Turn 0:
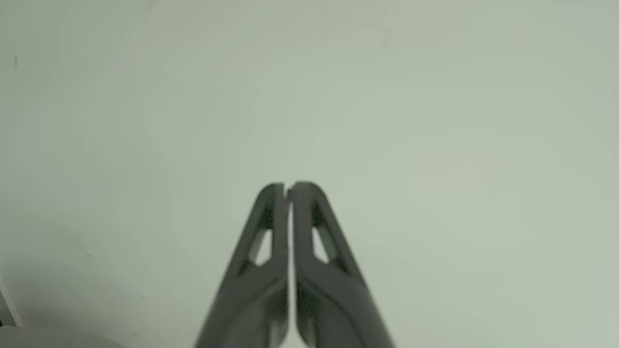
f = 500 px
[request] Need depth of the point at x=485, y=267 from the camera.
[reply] 75.9 centimetres
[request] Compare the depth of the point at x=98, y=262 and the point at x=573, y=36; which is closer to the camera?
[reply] the point at x=573, y=36
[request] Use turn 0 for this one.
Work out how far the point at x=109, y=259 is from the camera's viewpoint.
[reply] 73.1 centimetres
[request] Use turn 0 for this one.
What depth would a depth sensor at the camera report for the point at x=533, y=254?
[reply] 74.8 centimetres
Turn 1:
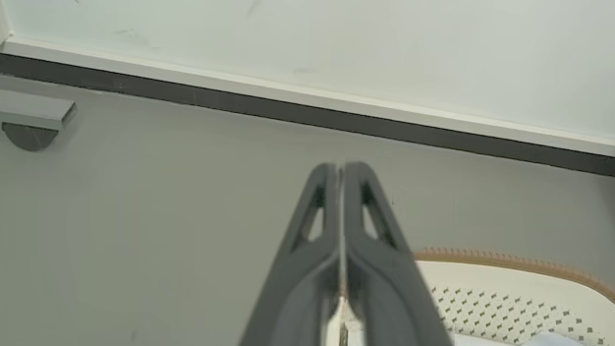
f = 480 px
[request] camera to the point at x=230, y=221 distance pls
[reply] 64.5 centimetres
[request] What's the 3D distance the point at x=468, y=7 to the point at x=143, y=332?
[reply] 56.2 centimetres
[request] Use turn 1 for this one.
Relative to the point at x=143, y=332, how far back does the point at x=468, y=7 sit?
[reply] 9.0 centimetres
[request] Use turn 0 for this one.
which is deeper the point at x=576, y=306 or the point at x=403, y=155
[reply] the point at x=576, y=306
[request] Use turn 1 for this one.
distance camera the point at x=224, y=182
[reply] 69.2 centimetres
